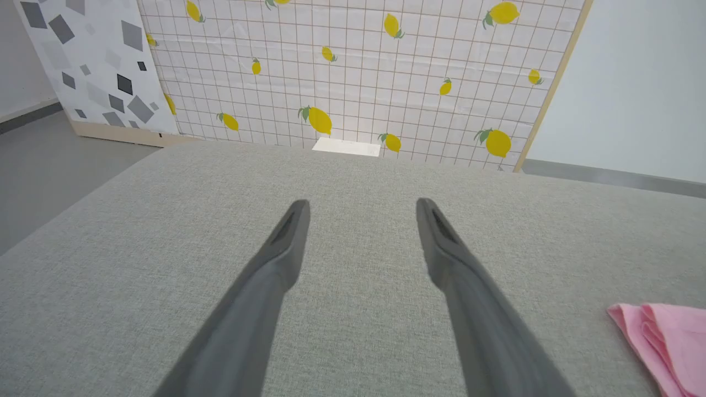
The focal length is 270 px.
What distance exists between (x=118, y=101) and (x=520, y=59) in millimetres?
1279

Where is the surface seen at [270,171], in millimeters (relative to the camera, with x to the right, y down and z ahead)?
(-103, -23, 355)

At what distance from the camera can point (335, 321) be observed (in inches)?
7.64

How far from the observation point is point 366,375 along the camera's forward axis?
0.551ft

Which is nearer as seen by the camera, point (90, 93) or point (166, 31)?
point (166, 31)

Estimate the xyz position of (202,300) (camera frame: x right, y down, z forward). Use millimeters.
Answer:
(-111, 83, 203)

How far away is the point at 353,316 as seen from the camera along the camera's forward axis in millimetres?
198

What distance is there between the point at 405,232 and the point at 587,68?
0.949m

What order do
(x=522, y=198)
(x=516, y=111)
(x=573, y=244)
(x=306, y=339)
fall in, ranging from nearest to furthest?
(x=306, y=339), (x=573, y=244), (x=522, y=198), (x=516, y=111)

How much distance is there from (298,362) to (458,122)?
77.6 centimetres

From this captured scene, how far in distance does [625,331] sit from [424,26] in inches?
27.87

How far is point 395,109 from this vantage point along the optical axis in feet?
2.642

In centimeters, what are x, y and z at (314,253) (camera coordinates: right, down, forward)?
(-3.2, 5.7, 24.2)

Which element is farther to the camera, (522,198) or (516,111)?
(516,111)

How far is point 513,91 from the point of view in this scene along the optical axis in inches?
28.35

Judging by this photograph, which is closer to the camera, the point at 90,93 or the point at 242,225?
the point at 242,225

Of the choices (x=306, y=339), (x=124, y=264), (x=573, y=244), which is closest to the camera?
(x=306, y=339)

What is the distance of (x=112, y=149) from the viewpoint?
1018 mm

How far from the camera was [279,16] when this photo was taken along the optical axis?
0.718m

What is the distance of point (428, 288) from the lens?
0.219 m

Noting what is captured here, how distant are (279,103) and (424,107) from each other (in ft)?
1.465

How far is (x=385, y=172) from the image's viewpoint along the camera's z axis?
0.363 meters

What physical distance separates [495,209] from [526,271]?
8.6 cm
